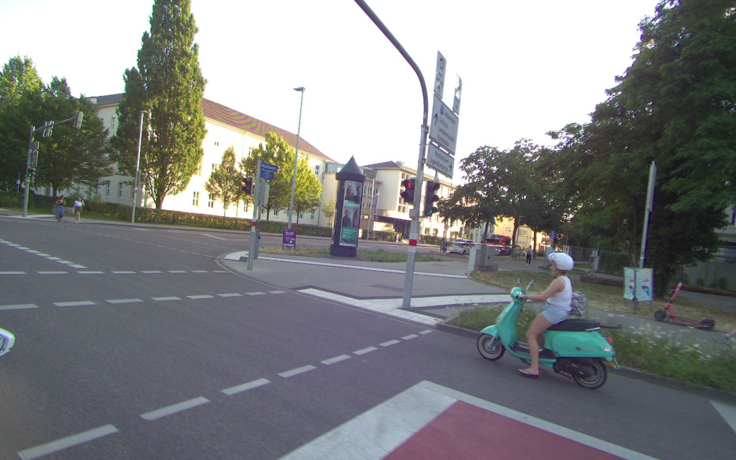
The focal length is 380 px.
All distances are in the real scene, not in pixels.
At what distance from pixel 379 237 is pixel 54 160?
3876 cm

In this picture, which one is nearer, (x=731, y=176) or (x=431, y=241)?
(x=731, y=176)

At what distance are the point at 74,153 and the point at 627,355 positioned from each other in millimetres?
39612

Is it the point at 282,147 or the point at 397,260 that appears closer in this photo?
the point at 397,260

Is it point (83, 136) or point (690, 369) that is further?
point (83, 136)

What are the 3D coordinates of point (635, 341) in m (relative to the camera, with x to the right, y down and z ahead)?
(4.48, 1.63, 6.36)

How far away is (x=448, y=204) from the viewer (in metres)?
35.2

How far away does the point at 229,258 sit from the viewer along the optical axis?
1536 cm

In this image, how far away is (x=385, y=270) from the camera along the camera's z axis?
16.3m

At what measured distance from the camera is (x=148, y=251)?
47.0 feet

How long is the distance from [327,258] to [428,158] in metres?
12.2

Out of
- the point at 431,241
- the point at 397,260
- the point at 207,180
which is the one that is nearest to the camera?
the point at 397,260

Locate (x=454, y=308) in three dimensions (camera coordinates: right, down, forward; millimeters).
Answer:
(2086, 1606, 9300)

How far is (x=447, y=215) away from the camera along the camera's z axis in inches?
1388

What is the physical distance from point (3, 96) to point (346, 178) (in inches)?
1546

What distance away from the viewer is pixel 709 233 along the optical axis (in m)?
16.9

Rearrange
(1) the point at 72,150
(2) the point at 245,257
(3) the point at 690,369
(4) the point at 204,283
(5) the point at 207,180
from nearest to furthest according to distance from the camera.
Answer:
(3) the point at 690,369 → (4) the point at 204,283 → (2) the point at 245,257 → (1) the point at 72,150 → (5) the point at 207,180

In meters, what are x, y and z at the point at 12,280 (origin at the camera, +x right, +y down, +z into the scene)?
(-6.38, 0.70, 6.75)

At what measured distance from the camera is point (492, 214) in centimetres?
3353

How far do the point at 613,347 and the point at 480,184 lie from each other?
94.3 feet

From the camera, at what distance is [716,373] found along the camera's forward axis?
5518mm

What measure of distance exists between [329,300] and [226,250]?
12199mm

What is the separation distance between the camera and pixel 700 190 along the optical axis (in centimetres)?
1281
